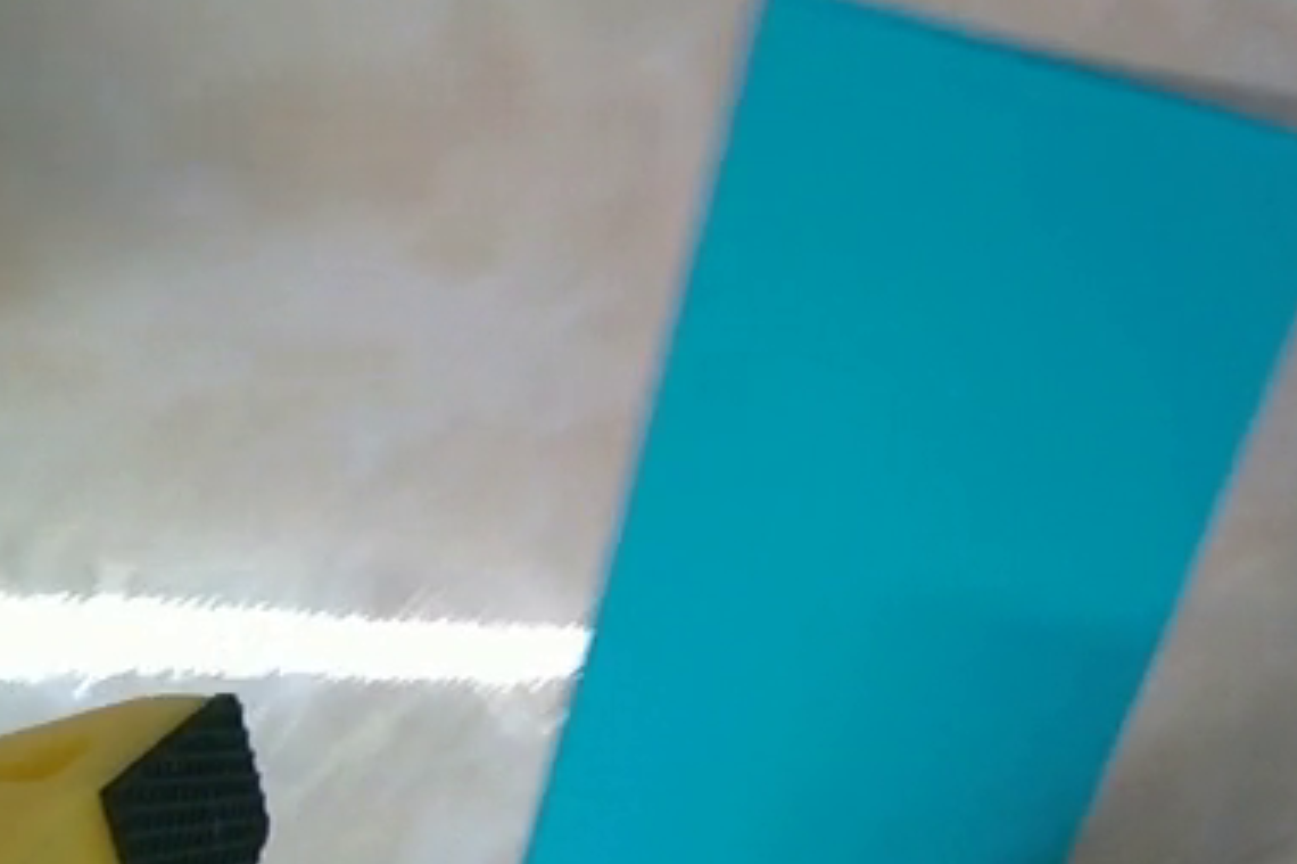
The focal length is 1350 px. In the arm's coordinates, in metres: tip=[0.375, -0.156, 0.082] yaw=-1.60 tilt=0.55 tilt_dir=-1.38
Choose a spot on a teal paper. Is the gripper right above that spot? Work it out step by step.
Teal paper: at (1001, 278)
Going straight down, the gripper lands at: (482, 417)
Gap right in the image ≈ 0.069 m
Gap up in the image ≈ 0.005 m
Image right, in the arm's axes = (cos(yaw), sin(yaw)) = (cos(-1.60), sin(-1.60)) = (-0.029, -1.000)
Image up, in the arm's axes = (-sin(yaw), cos(yaw)) = (1.000, -0.029)
Move = gap right × image right + gap up × image up = 0.069 × (-0.029, -1.000) + 0.005 × (1.000, -0.029) = (0.003, -0.069) m
Target = tip + move = (0.375, -0.156) + (0.003, -0.069) = (0.378, -0.225) m
Length of the move = √(0.003² + (-0.069)²) = 0.069 m
Lined up (within 0.02 m)? 0.069 ≥ 0.02, so no
